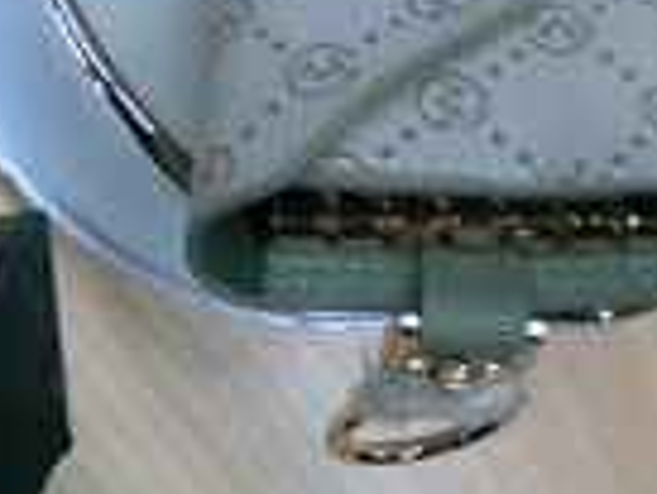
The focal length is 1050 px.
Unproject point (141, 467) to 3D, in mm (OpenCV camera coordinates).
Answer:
(-36, 42, 207)

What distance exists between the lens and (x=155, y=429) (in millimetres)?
207

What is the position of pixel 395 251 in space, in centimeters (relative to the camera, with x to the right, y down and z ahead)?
(0.8, 0.0, 12.5)

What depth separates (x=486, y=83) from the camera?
0.125 meters

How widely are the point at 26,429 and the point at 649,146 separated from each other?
0.244ft

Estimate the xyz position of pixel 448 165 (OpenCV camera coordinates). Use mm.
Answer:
(14, -9, 120)

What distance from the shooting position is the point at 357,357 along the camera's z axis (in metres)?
0.218

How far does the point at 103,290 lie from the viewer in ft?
0.664

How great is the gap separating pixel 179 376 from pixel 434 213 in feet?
0.319

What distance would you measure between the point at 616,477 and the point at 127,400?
4.40 inches

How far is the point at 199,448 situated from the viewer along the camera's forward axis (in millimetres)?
210

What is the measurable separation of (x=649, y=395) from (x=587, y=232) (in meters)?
0.128

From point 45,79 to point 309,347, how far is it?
7.4 centimetres

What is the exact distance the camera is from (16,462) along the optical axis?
0.294ft

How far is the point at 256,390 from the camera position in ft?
0.696

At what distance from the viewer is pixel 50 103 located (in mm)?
185

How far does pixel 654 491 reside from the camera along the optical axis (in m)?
0.241
